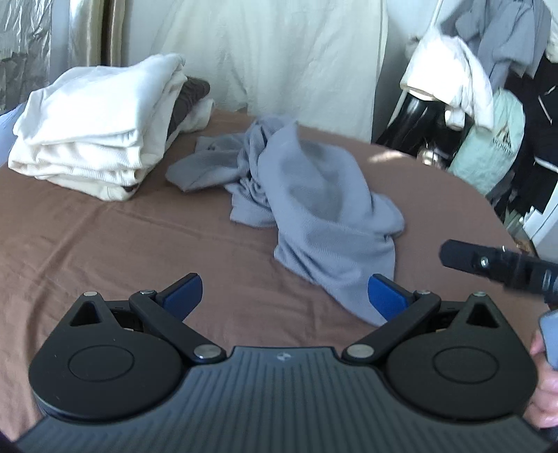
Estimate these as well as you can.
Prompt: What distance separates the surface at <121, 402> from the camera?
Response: 3.7 centimeters

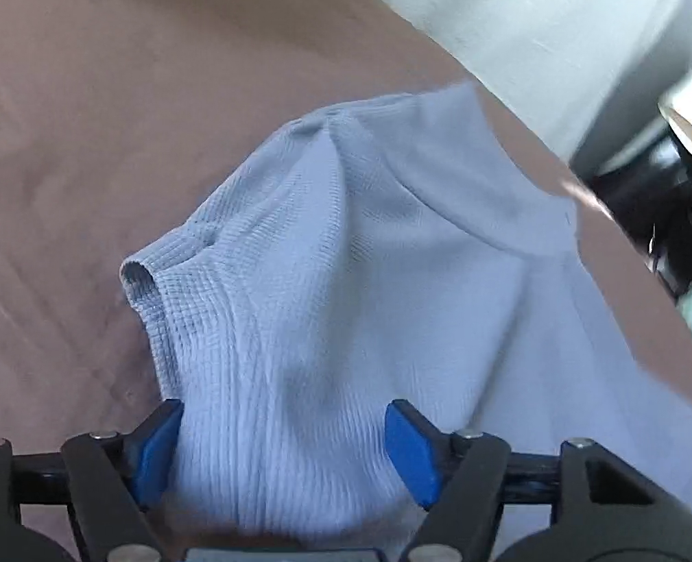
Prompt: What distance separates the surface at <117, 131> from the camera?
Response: 20.1 centimeters

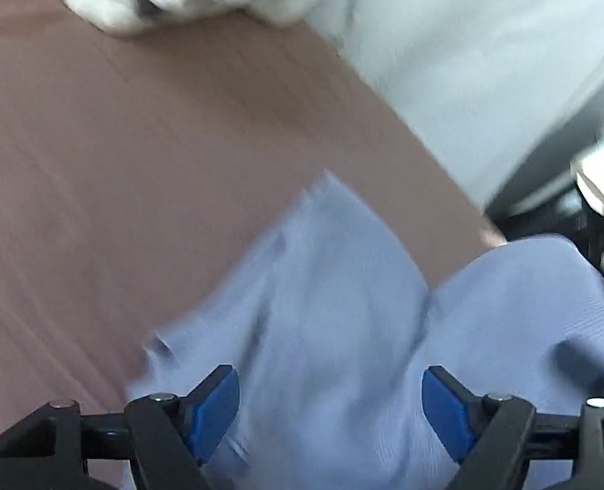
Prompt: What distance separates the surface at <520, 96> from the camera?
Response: 81.4 centimeters

